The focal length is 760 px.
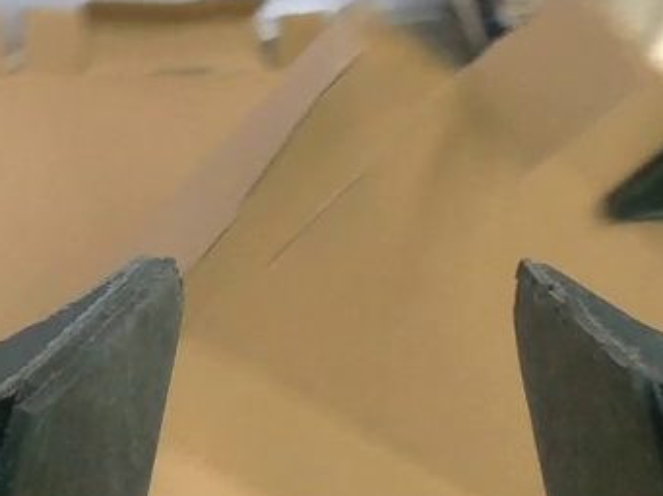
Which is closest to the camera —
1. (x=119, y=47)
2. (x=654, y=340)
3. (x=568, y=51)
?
(x=654, y=340)

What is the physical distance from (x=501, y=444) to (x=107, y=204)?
384 mm

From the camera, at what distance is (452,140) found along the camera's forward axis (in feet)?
1.06

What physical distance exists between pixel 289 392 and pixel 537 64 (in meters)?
0.21

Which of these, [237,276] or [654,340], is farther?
[237,276]

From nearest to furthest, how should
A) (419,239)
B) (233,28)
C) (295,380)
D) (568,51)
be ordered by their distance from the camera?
(568,51), (419,239), (295,380), (233,28)

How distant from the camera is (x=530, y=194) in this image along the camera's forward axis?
33.8cm

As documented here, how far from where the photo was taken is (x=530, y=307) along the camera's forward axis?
135mm

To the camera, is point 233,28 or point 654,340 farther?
point 233,28

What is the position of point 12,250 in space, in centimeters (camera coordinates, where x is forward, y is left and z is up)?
(60.3, 24.8, -0.2)

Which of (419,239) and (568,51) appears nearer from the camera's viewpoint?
(568,51)

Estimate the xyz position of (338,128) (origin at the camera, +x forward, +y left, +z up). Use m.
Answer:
(0.314, -0.003, 0.050)

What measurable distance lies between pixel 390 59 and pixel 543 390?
197mm

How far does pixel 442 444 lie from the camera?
0.43 meters

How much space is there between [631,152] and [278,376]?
20.4cm

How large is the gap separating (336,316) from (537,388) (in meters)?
0.25

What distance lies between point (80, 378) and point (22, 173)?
1.941ft

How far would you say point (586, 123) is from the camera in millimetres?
318

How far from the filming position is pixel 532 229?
1.145 feet

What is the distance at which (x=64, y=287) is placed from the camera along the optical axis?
1.961 feet

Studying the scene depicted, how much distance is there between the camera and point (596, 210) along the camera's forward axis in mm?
342

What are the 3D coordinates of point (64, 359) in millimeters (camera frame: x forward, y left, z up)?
(96, 33, -14)

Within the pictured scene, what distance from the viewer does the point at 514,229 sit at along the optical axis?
0.35m
